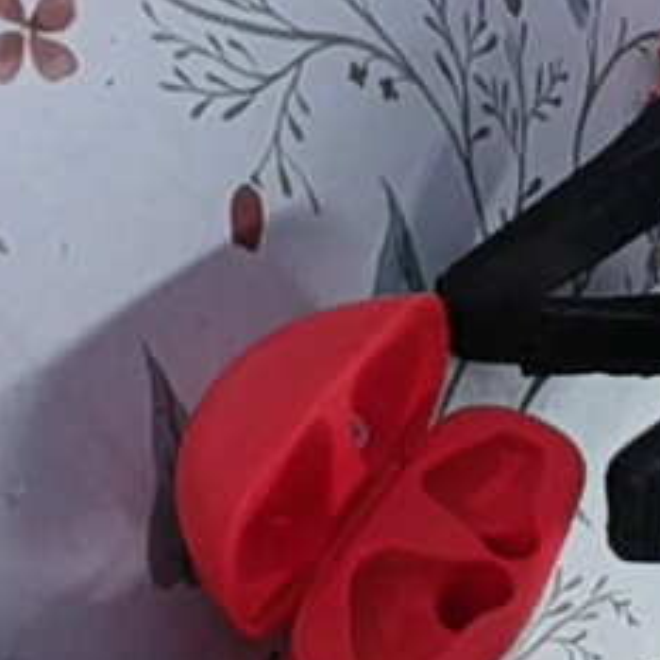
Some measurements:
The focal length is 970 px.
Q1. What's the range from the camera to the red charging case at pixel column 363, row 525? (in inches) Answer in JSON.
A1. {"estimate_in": 3.7}

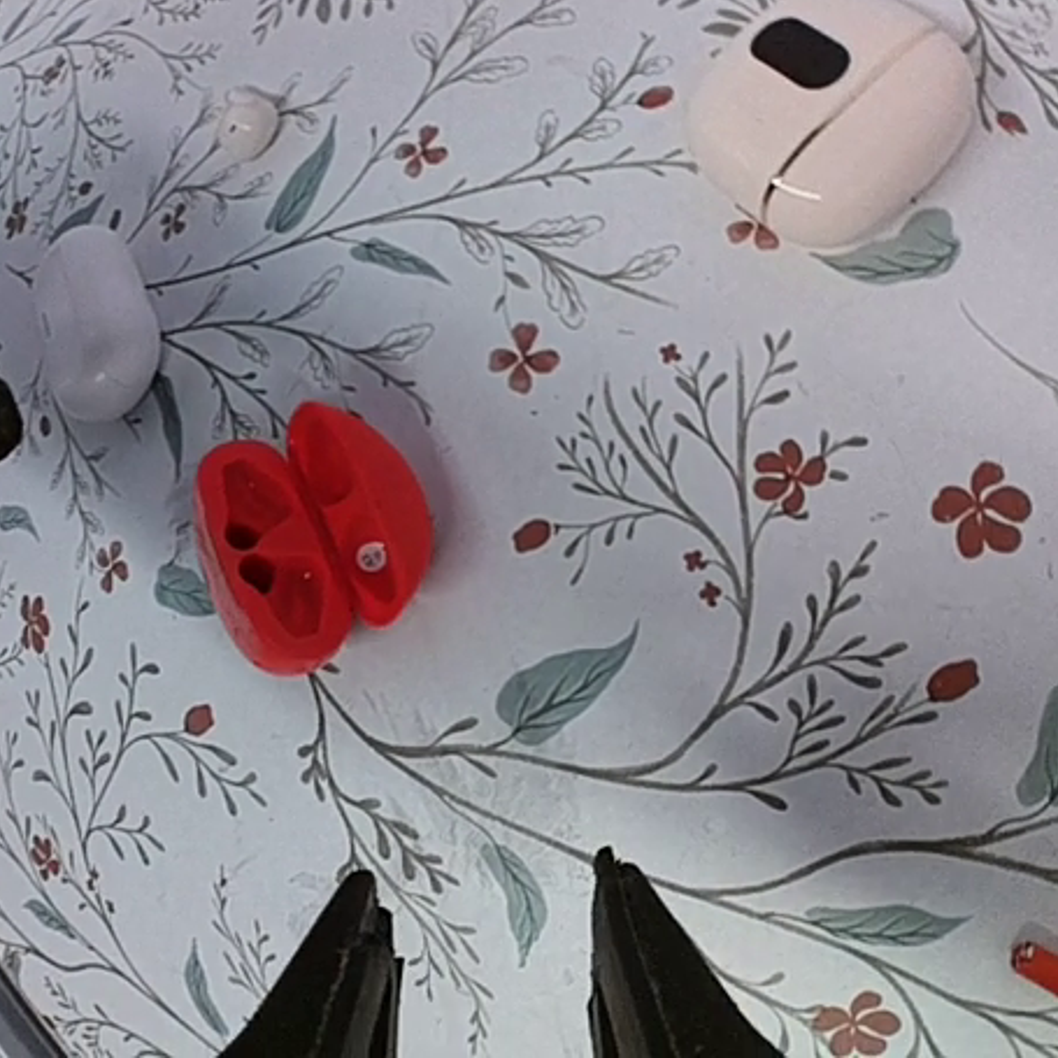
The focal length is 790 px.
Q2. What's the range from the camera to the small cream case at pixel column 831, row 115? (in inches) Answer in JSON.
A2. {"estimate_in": 4.4}

